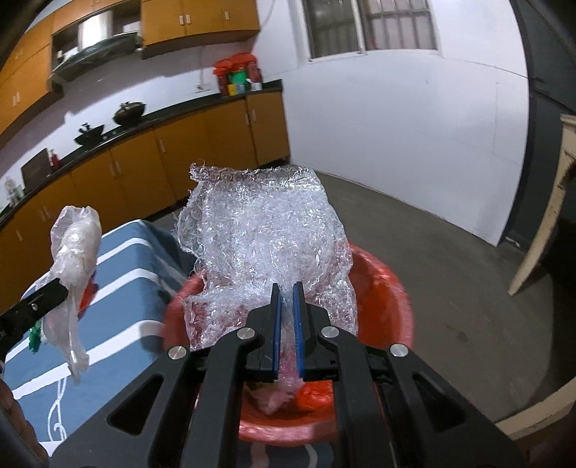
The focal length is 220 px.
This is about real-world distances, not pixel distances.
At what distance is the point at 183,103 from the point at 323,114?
1.337 metres

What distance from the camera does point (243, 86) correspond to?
5.605ft

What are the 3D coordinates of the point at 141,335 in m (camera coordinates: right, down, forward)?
(-0.182, 0.125, 0.210)

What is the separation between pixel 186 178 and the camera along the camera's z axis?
5.218ft

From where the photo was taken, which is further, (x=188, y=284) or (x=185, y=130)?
(x=185, y=130)

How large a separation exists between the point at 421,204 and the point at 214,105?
1647 millimetres

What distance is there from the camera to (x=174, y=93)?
160.4 centimetres

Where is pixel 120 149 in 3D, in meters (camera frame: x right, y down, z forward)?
(-1.193, -0.611, 1.166)

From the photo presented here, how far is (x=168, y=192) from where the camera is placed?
5.065 ft

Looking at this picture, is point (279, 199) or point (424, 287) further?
point (424, 287)

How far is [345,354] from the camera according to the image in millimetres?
63

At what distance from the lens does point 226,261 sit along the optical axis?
142 millimetres

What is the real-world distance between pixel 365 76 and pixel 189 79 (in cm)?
163.9

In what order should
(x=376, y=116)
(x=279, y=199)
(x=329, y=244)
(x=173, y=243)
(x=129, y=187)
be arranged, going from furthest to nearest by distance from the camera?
1. (x=129, y=187)
2. (x=376, y=116)
3. (x=173, y=243)
4. (x=279, y=199)
5. (x=329, y=244)

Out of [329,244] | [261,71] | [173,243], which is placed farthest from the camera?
[261,71]

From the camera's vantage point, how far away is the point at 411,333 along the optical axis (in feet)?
0.591

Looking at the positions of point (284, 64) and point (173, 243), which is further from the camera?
point (284, 64)

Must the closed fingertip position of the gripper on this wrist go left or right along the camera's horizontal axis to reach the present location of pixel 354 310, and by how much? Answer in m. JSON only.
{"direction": "right", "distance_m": 0.043}

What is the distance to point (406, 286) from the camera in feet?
2.598

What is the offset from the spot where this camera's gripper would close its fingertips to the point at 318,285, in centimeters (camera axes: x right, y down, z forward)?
(1.8, -0.6, 0.2)

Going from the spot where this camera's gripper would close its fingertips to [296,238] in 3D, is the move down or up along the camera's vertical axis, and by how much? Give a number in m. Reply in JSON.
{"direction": "up", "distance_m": 0.034}

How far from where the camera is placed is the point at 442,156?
925 mm

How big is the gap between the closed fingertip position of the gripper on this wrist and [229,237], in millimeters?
59

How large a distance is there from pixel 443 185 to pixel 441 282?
583 mm

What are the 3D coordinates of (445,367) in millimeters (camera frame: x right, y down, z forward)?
(509, 428, 482)

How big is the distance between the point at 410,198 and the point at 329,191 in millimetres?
572

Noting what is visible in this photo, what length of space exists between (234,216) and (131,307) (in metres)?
0.237
